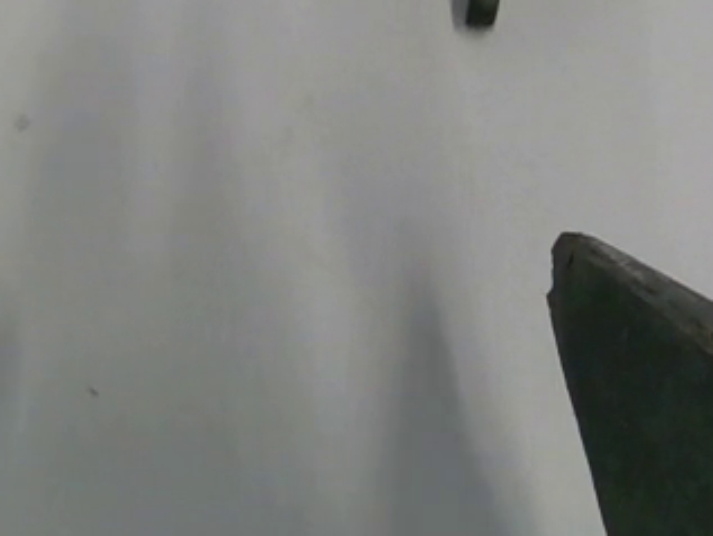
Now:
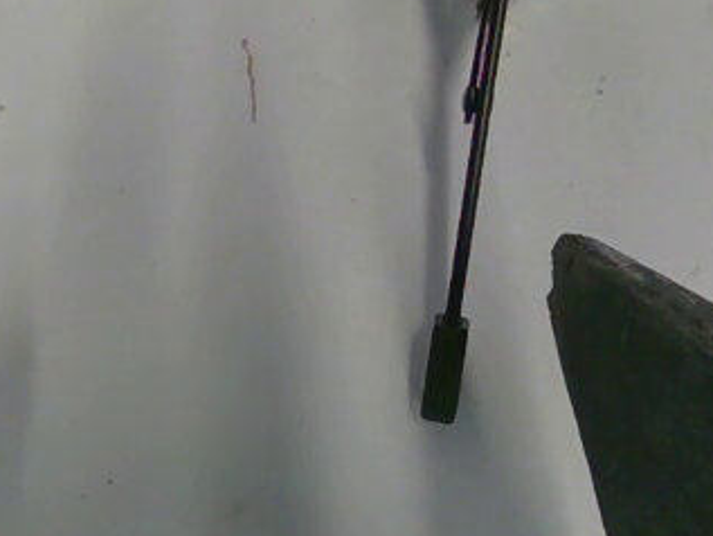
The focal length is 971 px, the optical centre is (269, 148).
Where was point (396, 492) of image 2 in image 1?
[443, 85]
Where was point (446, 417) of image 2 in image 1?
[486, 21]
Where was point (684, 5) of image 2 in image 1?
out of view
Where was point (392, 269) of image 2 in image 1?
out of view
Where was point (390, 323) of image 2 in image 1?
out of view
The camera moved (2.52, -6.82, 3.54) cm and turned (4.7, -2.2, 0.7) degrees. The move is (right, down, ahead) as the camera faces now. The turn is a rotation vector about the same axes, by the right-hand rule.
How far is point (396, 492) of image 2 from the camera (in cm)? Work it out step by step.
Match in image 1: (443, 85)
Lens distortion: small
With the camera's turn undone = (443, 85) rotated by (-4.7, 2.2, -0.7) degrees = (481, 162)
Parallax in y = 162 - 492 = -330 px
Pixels from centre = 162 - 148 = 14 px
Depth = (focal length * move down - pixels from centre * move ahead) / parallax = (971 * (-6.82) - 14 * 3.54) / (-330) = (-6622.22 - 49.56) / (-330) = -6671.78 / (-330) = 20.2 cm
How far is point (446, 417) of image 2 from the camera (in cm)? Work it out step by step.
Match in image 1: (486, 21)
Lens distortion: small
With the camera's turn undone = (486, 21) rotated by (-4.7, 2.2, -0.7) degrees = (523, 98)
Parallax in y = 98 - 417 = -319 px
Pixels from centre = 98 - 148 = -50 px
Depth = (focal length * move down - pixels from centre * move ahead) / parallax = (971 * (-6.82) - (-50) * 3.54) / (-319) = (-6622.22 - (-177)) / (-319) = -6445.22 / (-319) = 20.2 cm
